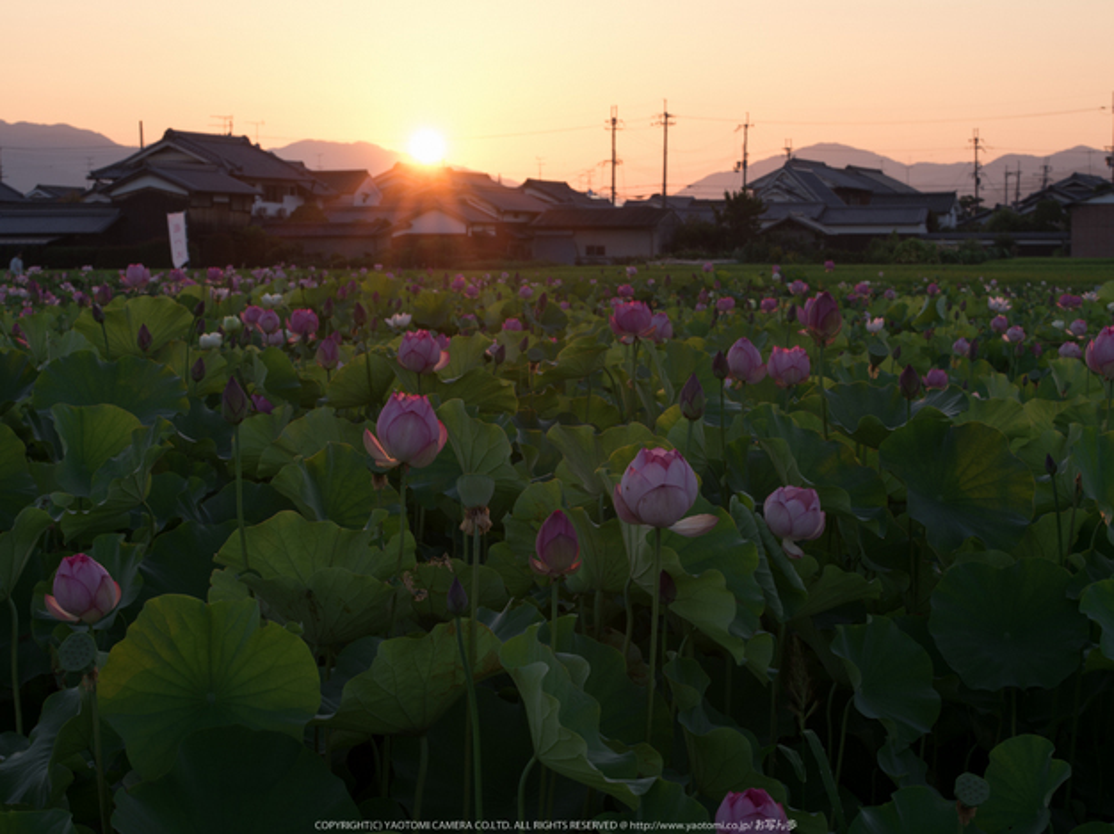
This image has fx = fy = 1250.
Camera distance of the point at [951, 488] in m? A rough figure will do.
2.5

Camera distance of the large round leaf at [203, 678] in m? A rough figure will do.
2.4

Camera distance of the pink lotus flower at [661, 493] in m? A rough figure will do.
2.4

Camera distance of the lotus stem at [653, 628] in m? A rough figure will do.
2.4

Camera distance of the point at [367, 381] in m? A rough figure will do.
2.6

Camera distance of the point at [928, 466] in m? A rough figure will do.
2.5

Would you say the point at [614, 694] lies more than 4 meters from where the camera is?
No.

